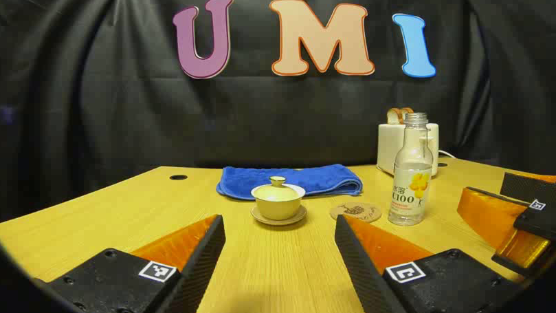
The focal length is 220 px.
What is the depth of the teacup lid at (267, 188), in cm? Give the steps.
True size ≈ 6.1 cm
Opposite edges: (253, 188), (293, 188)
Size in the image = 293 − 253 = 40 px
Depth = focal length × true size / size in the image = 220 × 6.1 / 40 = 33.5 cm
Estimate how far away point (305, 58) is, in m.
0.671
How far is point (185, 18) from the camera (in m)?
0.658
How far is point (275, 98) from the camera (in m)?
0.681
